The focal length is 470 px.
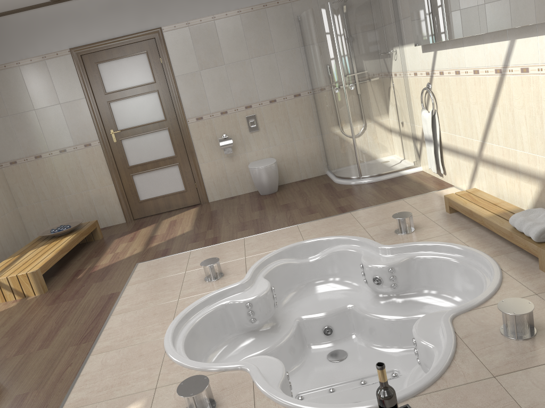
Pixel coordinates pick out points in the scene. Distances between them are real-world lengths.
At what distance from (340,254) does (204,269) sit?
3.50 feet

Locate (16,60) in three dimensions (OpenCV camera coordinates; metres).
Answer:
(-2.91, -1.64, 5.36)

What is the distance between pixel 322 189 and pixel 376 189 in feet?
2.24

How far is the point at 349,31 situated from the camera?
15.5ft

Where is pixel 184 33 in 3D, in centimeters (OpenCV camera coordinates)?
(-101, -197, 543)

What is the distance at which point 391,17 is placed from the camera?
15.5 ft

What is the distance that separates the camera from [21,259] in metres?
4.51

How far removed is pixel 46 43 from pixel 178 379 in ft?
14.8

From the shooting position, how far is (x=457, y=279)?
312cm

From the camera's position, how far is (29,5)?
498 cm

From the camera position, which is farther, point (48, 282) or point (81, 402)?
point (48, 282)

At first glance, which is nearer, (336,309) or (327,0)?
(336,309)

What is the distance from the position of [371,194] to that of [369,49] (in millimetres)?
1476

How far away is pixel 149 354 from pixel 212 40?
12.8 ft

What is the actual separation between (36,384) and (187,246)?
196cm

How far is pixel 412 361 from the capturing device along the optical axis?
10.3 ft

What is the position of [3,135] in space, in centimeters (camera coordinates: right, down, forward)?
(-316, -80, 555)

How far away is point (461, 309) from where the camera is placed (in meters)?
2.41

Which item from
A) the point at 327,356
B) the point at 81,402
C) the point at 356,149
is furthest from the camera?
the point at 356,149

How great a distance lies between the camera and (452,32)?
3542mm

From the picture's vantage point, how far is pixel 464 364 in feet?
6.70

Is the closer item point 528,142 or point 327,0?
point 528,142

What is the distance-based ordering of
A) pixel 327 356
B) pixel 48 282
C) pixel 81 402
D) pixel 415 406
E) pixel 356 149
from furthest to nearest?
pixel 356 149, pixel 48 282, pixel 327 356, pixel 81 402, pixel 415 406
